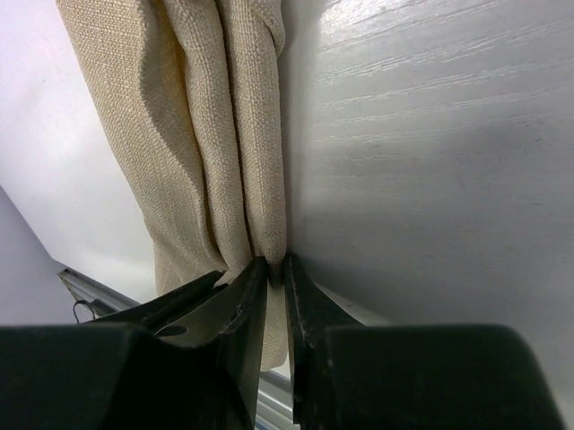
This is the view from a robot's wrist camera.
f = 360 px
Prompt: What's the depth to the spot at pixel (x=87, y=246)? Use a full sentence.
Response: From where the picture was taken, the spot at pixel (x=87, y=246) is about 38.4 cm away.

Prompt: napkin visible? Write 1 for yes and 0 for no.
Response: 1

